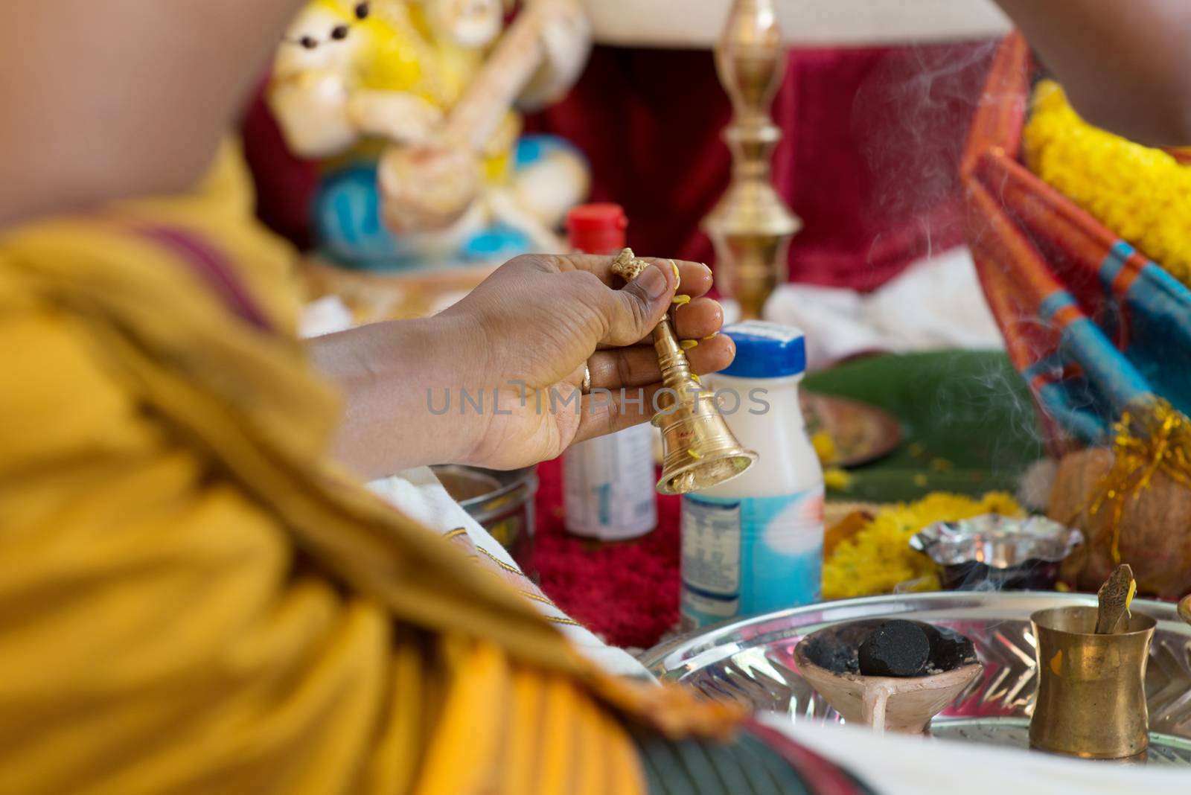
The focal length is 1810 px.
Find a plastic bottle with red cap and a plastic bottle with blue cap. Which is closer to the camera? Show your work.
Plastic bottle with red cap: at (619, 453), depth ≈ 126.8 cm
Plastic bottle with blue cap: at (762, 501), depth ≈ 108.7 cm
Depths: 108.7 < 126.8
Closer to the camera: plastic bottle with blue cap
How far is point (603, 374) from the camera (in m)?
1.128
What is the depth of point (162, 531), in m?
0.665
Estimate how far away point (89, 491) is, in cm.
66.2
